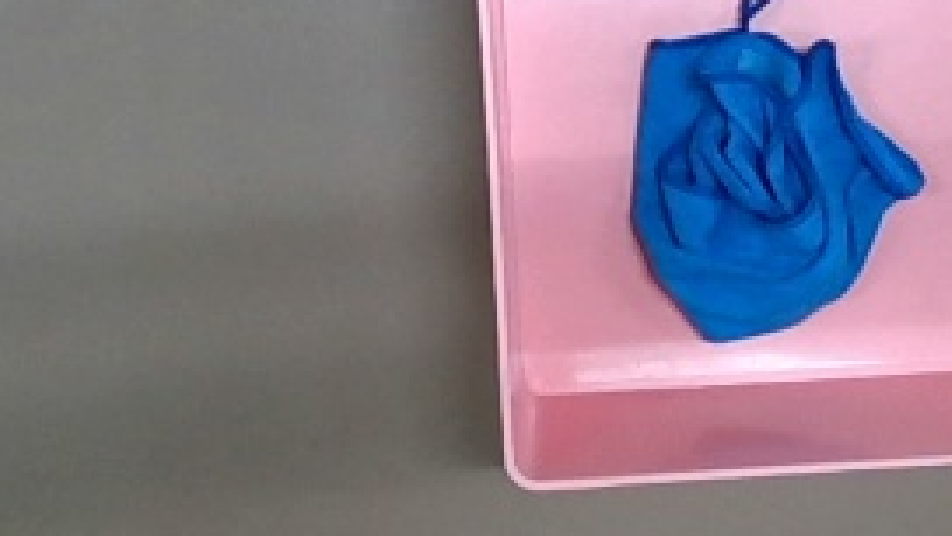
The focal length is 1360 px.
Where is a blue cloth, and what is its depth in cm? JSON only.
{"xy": [764, 190], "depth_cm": 62.3}
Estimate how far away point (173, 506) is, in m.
0.674
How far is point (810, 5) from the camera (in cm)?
65.5
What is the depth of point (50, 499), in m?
0.674
